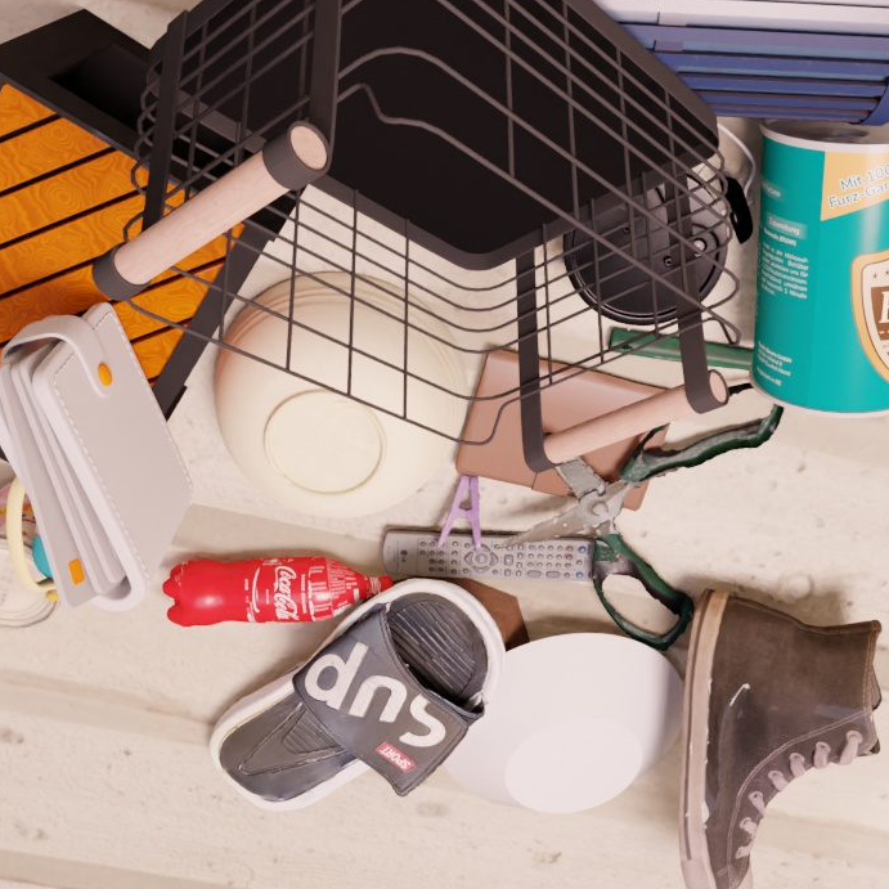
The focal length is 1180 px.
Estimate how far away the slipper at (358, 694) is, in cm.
76.0
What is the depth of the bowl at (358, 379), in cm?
67.9
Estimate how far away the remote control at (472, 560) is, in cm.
76.1
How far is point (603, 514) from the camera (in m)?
0.733
